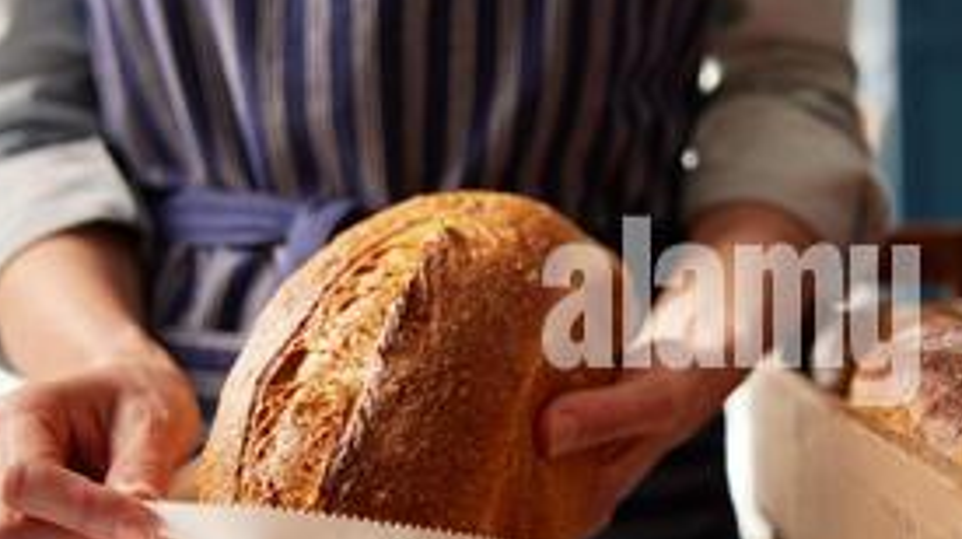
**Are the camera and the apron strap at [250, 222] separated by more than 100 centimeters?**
Yes

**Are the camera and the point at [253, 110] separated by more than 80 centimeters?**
Yes

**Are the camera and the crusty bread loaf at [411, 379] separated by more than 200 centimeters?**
No

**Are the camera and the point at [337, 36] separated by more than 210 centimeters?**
No

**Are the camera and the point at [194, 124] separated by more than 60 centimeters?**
Yes

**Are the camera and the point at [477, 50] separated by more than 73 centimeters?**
Yes

